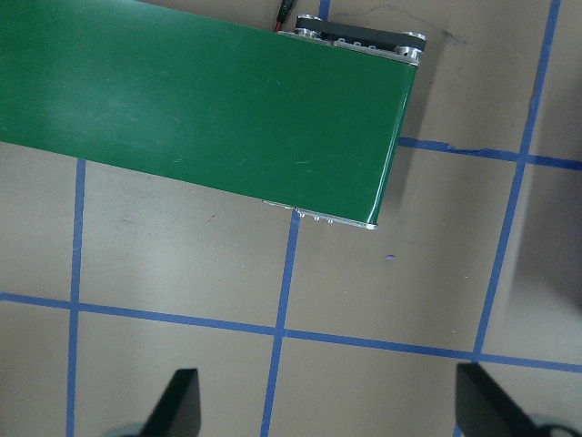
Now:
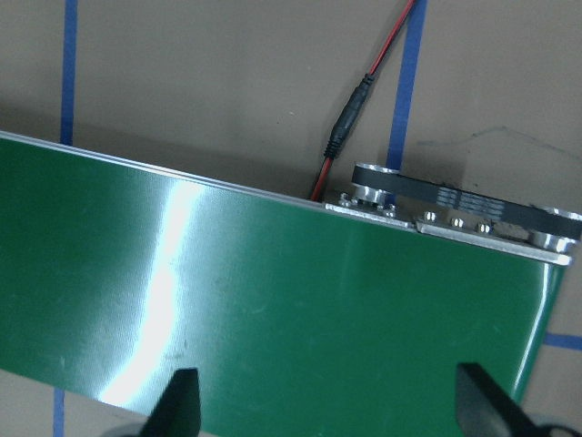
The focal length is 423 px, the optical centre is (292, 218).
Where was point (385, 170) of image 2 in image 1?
[316, 18]
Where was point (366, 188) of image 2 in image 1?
[305, 30]
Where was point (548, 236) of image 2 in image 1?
[407, 48]
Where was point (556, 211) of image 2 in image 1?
[410, 33]
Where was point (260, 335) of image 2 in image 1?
[240, 119]
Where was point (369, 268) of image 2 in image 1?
[307, 71]
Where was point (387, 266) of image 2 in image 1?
[318, 69]
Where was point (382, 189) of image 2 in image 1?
[314, 30]
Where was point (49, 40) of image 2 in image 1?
out of view
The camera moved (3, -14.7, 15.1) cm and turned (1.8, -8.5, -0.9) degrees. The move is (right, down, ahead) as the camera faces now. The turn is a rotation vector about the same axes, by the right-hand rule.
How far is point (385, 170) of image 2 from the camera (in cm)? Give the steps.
Match in image 1: (316, 18)
Lens distortion: small
Corrected for the turn = (316, 18) rotated by (-1.8, 8.5, 0.9) degrees = (382, 31)
Shift in y = 31 - 170 = -139 px
Pixels from centre = 31 - 218 = -187 px
Depth = (focal length × move down - pixels from centre × move ahead) / shift = (423 × (-14.7) - (-187) × 15.1) / (-139) = (-6218.1 - (-2823.7)) / (-139) = -3394.4 / (-139) = 24.4 cm
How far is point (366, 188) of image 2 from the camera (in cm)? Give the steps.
Match in image 1: (305, 30)
Lens distortion: small
Corrected for the turn = (305, 30) rotated by (-1.8, 8.5, 0.9) degrees = (371, 44)
Shift in y = 44 - 188 = -144 px
Pixels from centre = 44 - 218 = -174 px
Depth = (focal length × move down - pixels from centre × move ahead) / shift = (423 × (-14.7) - (-174) × 15.1) / (-144) = (-6218.1 - (-2627.4)) / (-144) = -3590.7 / (-144) = 24.9 cm
